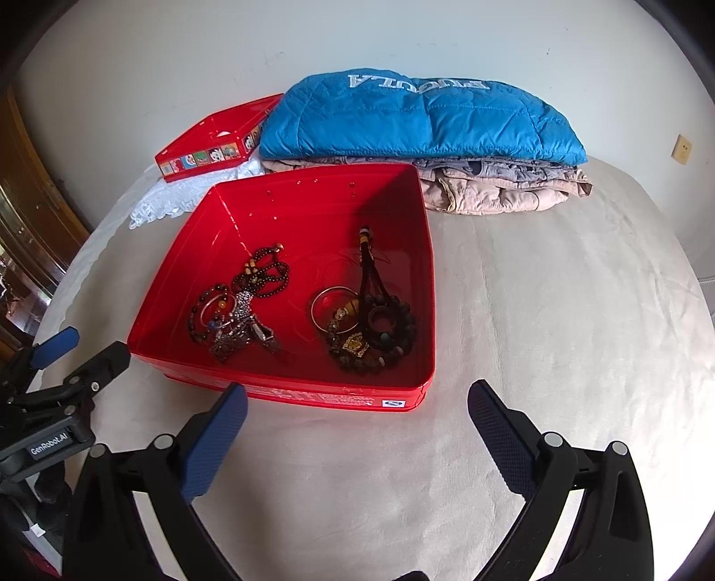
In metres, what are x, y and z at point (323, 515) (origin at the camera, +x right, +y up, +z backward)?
(-0.025, -0.156, -0.157)

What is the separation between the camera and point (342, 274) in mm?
276

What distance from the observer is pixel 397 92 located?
303 millimetres

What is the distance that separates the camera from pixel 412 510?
154 mm

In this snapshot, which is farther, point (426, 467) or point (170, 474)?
point (426, 467)

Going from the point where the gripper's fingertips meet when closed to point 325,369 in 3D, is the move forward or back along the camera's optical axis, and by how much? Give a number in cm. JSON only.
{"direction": "forward", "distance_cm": 9.3}

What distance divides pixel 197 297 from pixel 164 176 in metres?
0.37

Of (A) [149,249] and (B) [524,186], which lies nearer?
(B) [524,186]

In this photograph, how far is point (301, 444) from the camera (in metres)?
0.19

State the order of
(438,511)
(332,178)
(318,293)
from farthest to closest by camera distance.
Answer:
1. (332,178)
2. (318,293)
3. (438,511)

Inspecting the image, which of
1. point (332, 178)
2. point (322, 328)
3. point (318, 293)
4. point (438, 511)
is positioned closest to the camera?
point (438, 511)

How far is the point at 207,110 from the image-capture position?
513mm

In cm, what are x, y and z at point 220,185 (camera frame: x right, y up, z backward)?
(-17.0, 14.9, -28.9)

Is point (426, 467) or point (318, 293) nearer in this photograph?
point (426, 467)

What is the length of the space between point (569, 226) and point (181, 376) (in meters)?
0.49

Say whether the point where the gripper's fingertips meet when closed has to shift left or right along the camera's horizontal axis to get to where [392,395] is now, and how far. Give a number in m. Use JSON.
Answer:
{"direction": "right", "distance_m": 0.019}

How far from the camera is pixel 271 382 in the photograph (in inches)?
6.29

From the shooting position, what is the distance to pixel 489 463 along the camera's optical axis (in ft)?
0.54

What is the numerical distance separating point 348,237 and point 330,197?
0.06 metres

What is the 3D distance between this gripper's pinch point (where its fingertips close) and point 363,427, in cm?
8.6

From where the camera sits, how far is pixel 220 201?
30.6 centimetres

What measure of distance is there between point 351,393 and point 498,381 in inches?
5.08

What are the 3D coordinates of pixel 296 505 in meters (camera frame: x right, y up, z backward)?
(-0.046, -0.151, -0.162)

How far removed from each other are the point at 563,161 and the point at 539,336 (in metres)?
0.25

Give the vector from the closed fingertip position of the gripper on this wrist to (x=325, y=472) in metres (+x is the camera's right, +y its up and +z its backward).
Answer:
(-0.025, -0.089, -0.047)

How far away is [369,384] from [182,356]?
0.634 feet

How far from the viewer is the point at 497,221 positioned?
295mm
